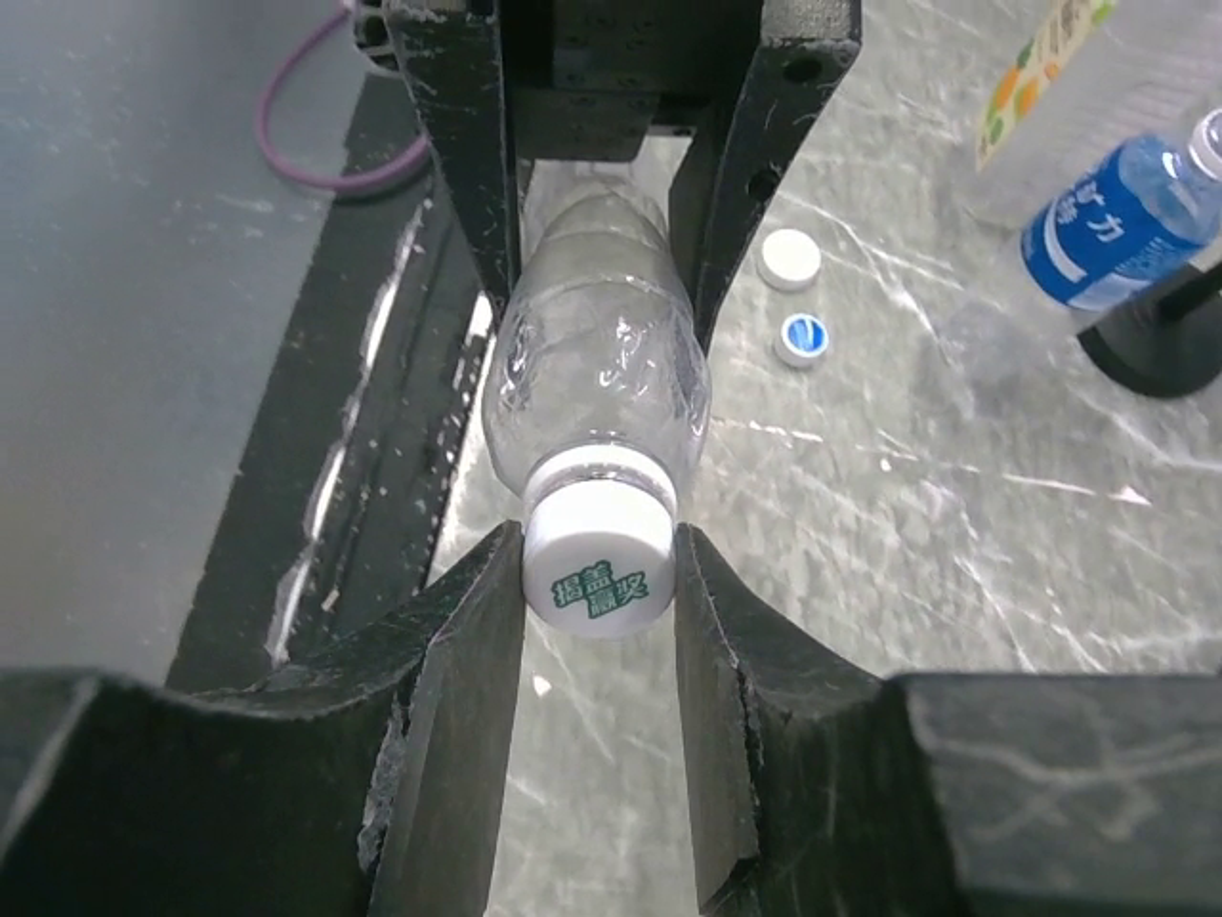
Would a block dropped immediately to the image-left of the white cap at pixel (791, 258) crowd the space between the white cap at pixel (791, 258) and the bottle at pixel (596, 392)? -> Yes.
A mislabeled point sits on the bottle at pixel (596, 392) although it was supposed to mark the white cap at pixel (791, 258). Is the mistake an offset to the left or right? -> Left.
